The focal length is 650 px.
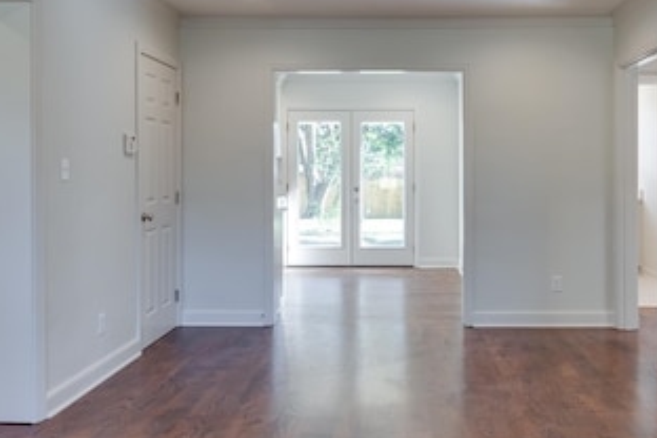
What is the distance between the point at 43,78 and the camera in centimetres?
336

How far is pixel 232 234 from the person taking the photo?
5385 millimetres

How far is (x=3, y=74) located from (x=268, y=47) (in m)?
2.34

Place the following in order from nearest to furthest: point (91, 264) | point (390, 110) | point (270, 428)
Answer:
point (270, 428)
point (91, 264)
point (390, 110)

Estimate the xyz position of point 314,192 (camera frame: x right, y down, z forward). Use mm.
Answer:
(-150, -360, 8417)

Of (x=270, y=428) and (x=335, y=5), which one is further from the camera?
(x=335, y=5)

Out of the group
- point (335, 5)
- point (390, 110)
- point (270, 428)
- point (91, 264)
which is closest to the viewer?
point (270, 428)

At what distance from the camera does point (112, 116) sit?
4.12m

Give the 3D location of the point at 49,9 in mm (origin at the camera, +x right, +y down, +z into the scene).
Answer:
(-1422, -1088, 3405)

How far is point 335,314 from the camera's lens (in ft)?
19.0

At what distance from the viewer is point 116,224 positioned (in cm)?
422

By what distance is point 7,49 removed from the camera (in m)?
3.26

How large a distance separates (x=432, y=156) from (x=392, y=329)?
11.5ft

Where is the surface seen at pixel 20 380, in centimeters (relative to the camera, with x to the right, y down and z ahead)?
(-148, 77, 342)

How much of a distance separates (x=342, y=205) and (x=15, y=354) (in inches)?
209

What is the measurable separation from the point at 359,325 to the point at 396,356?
96 cm

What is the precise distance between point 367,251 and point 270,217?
3.22 meters

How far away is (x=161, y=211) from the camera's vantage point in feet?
16.4

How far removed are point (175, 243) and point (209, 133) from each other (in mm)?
910

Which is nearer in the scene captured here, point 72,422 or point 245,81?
point 72,422

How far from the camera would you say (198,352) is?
15.4 feet

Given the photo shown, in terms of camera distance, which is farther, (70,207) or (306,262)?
(306,262)

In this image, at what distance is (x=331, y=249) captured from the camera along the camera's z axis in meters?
8.44
